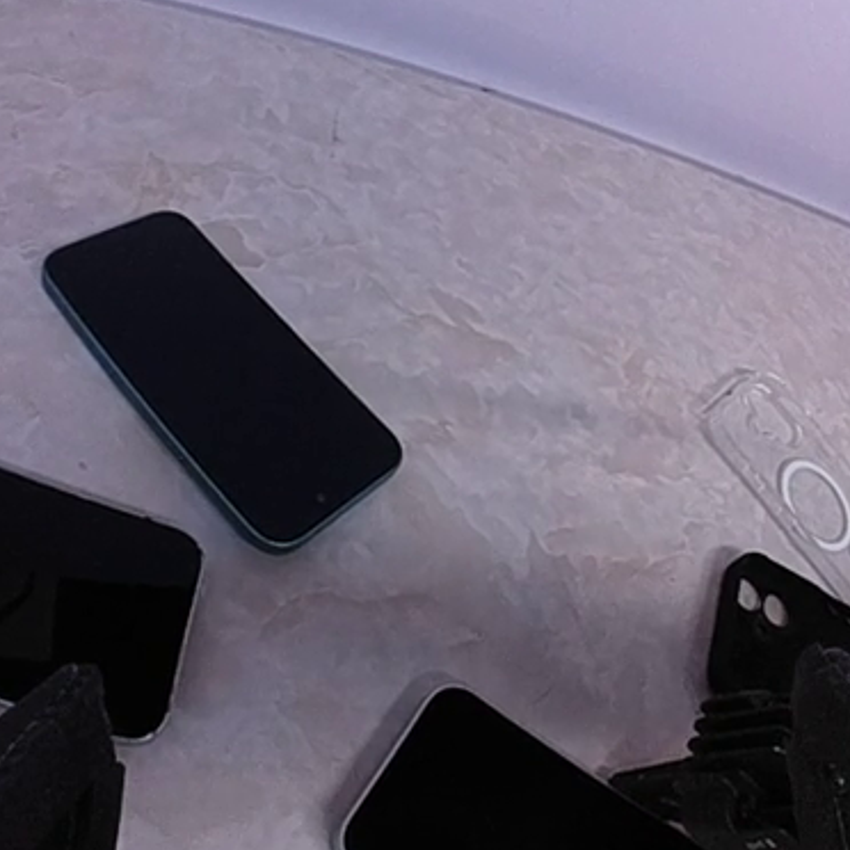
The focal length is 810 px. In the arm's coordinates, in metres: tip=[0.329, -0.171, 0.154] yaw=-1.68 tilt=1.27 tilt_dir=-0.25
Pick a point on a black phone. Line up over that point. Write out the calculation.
Black phone: at (467, 791)
Spot straight below the gripper: (233, 833)
Gap right in the picture ≈ 0.068 m
Gap up in the picture ≈ 0.020 m
Picture right, in the arm's axes = (cos(yaw), sin(yaw)) = (cos(-1.68), sin(-1.68)) = (-0.109, -0.994)
Picture up, in the arm's axes = (-sin(yaw), cos(yaw)) = (0.994, -0.109)
Move = gap right * picture right + gap up * picture up = 0.068 * (-0.109, -0.994) + 0.020 * (0.994, -0.109) = (0.012, -0.070) m
Target = tip + move = (0.329, -0.171) + (0.012, -0.070) = (0.341, -0.241) m
Length of the move = sqrt(0.012^2 + (-0.070)^2) = 0.071 m
Lined up already (within 0.02 m)? 0.071 >= 0.02, so no
